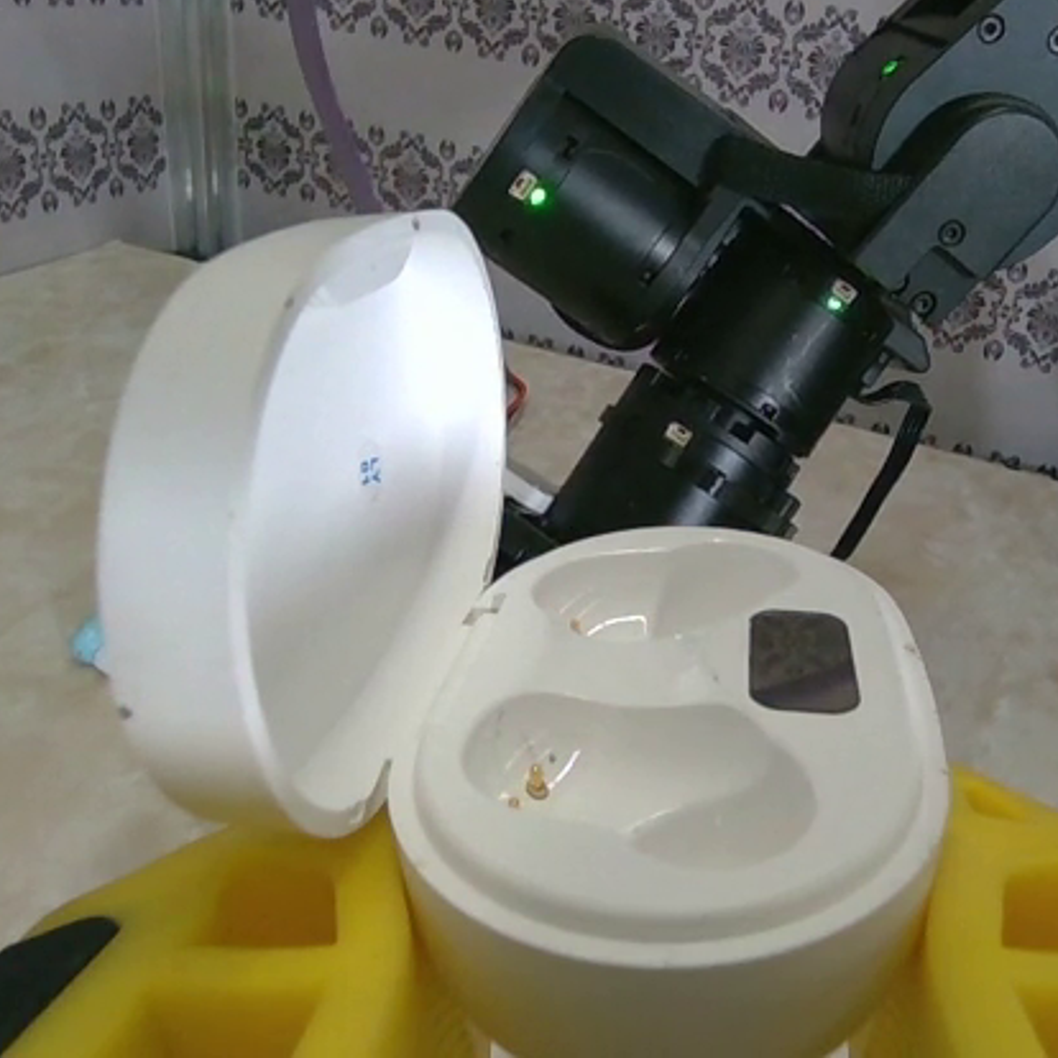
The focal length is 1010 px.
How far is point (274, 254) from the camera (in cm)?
6.4
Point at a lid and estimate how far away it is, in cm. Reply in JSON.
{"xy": [302, 502], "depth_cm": 7.8}
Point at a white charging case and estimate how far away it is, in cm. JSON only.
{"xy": [673, 783], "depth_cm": 7.0}
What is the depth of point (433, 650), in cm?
8.7
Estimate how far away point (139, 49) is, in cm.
73.0
